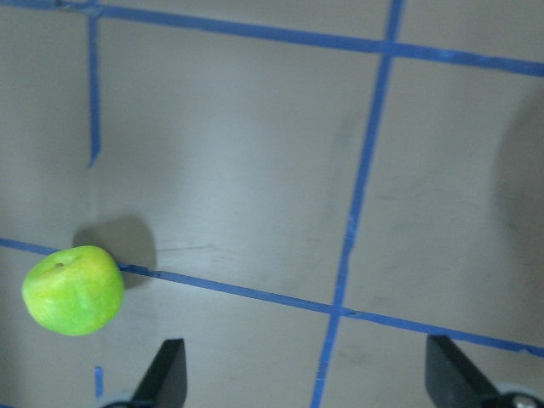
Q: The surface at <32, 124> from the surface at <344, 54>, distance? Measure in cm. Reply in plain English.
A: The surface at <32, 124> and the surface at <344, 54> are 28.8 cm apart.
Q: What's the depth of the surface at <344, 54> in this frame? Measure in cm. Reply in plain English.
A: From the viewpoint of this photo, the surface at <344, 54> is 30.3 cm away.
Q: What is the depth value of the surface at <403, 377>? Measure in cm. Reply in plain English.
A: The camera is separated from the surface at <403, 377> by 39.0 cm.
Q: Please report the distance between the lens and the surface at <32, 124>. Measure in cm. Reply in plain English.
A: The estimated depth of the surface at <32, 124> from the camera is 36.6 cm.
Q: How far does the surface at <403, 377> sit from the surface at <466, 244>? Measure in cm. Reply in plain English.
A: A straight line from the surface at <466, 244> to the surface at <403, 377> would be 15.3 cm long.
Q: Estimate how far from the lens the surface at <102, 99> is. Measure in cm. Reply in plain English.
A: The distance between the lens and the surface at <102, 99> is 34.7 cm.
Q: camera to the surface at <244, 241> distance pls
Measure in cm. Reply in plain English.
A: The depth of the surface at <244, 241> is 36.9 cm.
